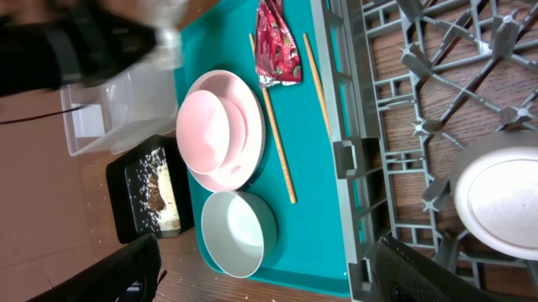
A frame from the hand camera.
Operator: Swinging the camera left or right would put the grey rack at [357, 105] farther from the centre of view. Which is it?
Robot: left
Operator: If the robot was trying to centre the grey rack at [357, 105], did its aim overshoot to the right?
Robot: no
